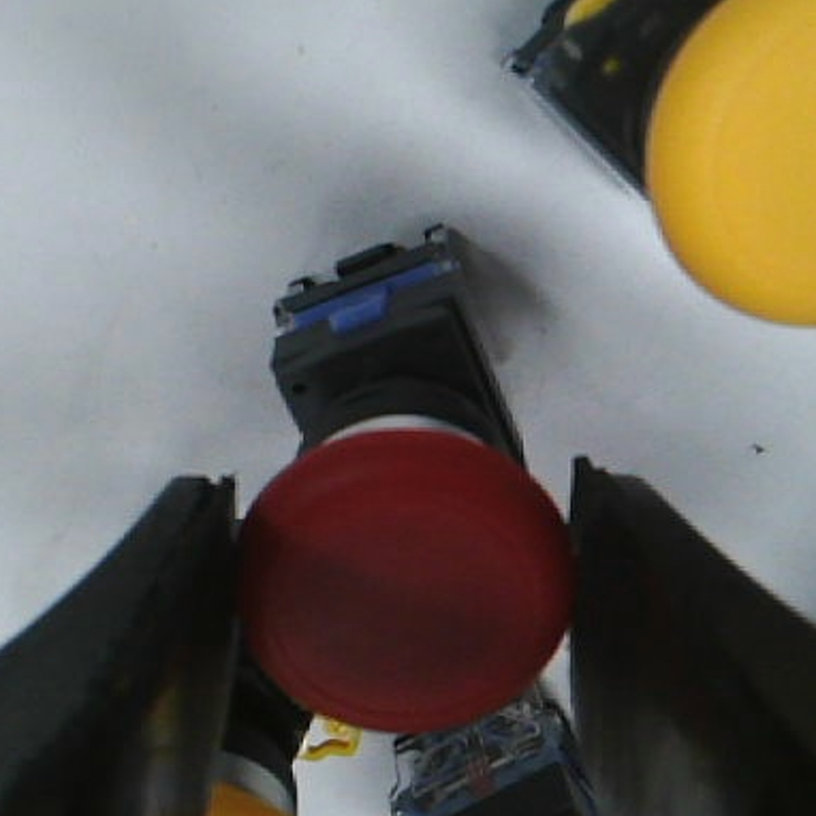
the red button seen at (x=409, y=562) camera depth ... 111 millimetres
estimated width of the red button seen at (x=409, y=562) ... 35 millimetres
